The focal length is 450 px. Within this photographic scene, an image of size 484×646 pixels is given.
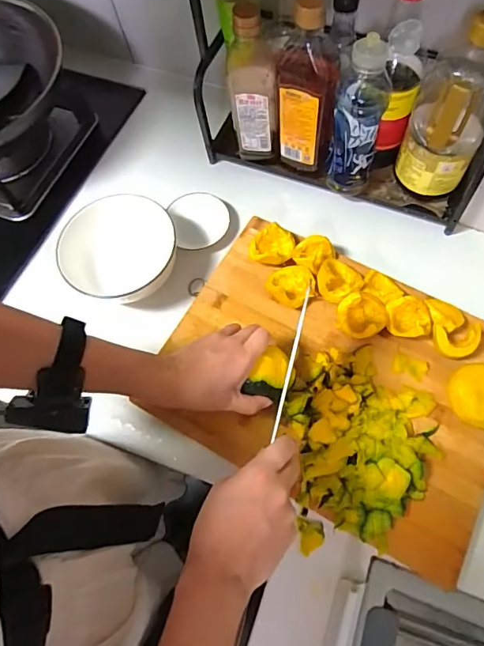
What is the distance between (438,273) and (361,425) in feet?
0.90

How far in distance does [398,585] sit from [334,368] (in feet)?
0.77

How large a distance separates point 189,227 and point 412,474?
44.2 cm

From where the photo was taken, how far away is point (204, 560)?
0.36 meters

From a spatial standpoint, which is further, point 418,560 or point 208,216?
point 208,216

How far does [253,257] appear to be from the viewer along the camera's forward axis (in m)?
0.60

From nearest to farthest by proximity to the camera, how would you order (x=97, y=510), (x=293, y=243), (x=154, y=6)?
(x=97, y=510) → (x=293, y=243) → (x=154, y=6)

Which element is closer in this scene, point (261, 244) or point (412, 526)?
point (412, 526)

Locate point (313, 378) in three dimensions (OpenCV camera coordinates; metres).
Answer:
(0.092, 0.063, 0.548)

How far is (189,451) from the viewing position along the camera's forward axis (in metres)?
0.57

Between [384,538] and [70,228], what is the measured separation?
53.7 cm

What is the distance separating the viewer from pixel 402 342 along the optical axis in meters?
0.56

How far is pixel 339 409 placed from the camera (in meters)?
0.52

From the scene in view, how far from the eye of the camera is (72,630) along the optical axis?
35.6 centimetres

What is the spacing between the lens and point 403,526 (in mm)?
502

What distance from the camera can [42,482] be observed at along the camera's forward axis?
0.40 metres

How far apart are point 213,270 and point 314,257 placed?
148 mm

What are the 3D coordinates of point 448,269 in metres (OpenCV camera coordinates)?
(0.313, -0.084, 0.633)

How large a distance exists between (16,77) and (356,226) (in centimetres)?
58.1

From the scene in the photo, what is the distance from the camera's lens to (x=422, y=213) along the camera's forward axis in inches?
24.61

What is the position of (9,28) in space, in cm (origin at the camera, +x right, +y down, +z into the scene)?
(-34.9, -45.5, 68.3)

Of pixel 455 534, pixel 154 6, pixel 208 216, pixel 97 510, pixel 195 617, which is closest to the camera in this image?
pixel 195 617

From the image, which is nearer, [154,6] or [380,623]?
[380,623]
